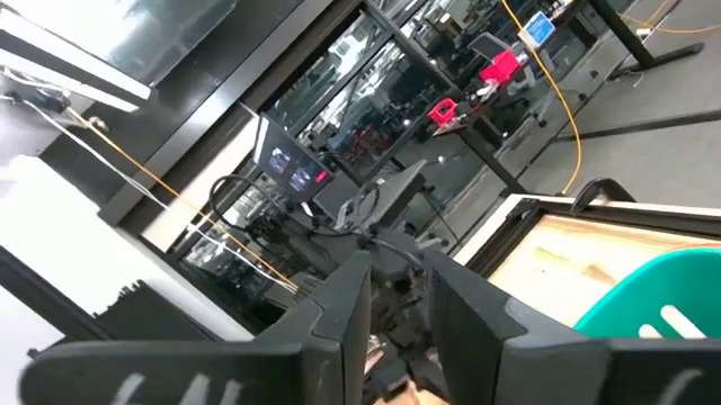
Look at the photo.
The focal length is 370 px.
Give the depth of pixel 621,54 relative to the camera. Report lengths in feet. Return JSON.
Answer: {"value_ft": 10.4}
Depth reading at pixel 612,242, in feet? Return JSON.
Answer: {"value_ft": 1.7}
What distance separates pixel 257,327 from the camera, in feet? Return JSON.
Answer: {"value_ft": 11.3}
